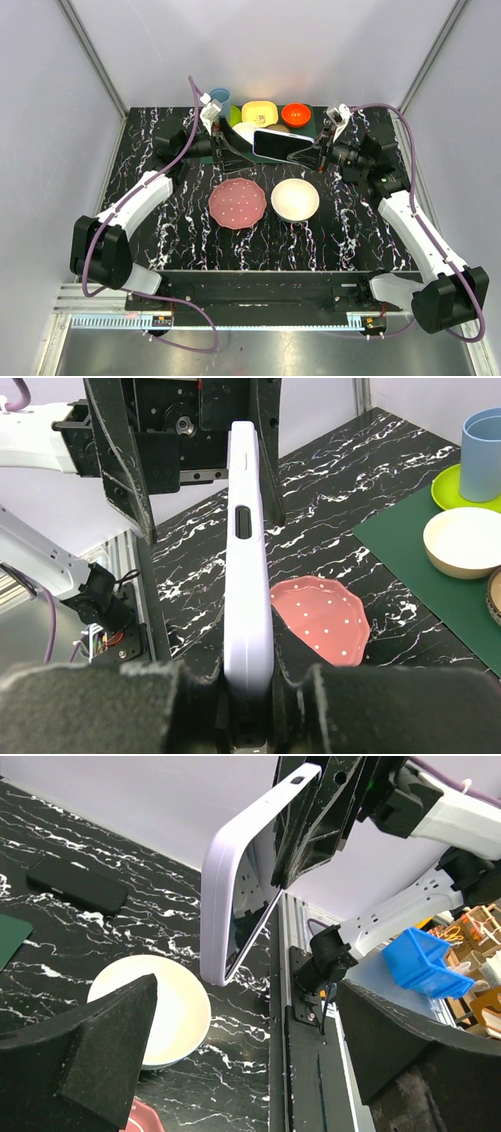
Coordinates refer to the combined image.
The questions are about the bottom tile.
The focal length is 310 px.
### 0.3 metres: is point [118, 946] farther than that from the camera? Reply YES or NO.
YES

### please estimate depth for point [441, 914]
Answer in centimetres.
136.5 centimetres

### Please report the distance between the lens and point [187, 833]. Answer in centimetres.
75.6 centimetres

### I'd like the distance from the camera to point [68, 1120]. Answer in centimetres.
7.7 centimetres

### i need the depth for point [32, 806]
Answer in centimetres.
60.6 centimetres

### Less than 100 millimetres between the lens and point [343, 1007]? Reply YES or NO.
NO

